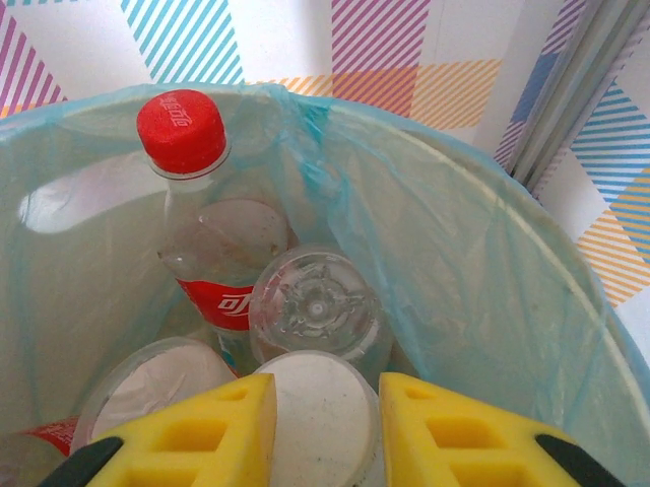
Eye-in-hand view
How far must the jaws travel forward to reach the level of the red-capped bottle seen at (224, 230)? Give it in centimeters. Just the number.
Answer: 9.9
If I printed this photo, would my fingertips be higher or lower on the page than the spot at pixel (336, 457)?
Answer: higher
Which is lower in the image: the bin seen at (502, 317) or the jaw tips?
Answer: the jaw tips
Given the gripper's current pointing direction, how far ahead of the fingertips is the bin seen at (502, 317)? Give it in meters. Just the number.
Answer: 0.042
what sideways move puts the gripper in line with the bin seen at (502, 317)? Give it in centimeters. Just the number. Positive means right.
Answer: 6.0
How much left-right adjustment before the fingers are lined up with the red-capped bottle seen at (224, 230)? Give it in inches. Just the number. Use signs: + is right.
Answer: -1.8
